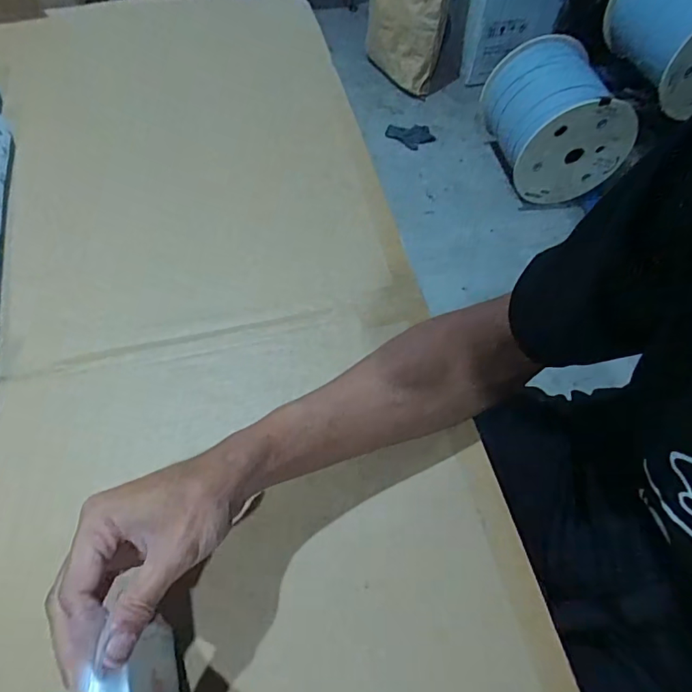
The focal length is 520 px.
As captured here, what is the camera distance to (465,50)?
179.5cm

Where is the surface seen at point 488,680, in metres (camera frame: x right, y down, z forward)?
(0.098, 0.229, 0.357)

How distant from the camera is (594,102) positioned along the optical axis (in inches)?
52.80

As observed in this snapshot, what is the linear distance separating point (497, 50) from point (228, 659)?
198.7 cm

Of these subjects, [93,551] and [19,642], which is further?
[19,642]

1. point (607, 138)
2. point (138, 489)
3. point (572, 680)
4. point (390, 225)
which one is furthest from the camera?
point (607, 138)

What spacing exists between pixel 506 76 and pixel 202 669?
160.6 centimetres

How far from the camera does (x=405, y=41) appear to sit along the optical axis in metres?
1.726

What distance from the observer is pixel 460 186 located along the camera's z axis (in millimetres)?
1623

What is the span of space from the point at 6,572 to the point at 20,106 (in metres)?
0.547

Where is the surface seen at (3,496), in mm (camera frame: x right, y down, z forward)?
(-264, 116, 402)

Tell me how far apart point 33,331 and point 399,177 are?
131.9cm

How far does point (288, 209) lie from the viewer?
585 mm

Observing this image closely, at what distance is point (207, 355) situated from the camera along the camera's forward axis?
0.486m

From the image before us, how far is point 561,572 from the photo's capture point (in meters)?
0.458

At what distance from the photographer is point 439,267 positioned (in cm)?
145.1

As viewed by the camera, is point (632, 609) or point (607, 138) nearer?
point (632, 609)

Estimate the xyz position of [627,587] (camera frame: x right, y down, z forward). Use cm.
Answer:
(21.8, 18.7, 40.3)

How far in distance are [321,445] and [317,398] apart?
34 millimetres

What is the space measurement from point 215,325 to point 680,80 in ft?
4.665

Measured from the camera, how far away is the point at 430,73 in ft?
6.051

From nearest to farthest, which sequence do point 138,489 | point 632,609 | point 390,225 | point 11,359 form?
point 138,489 < point 632,609 < point 11,359 < point 390,225

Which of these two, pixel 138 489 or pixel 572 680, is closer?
pixel 138 489
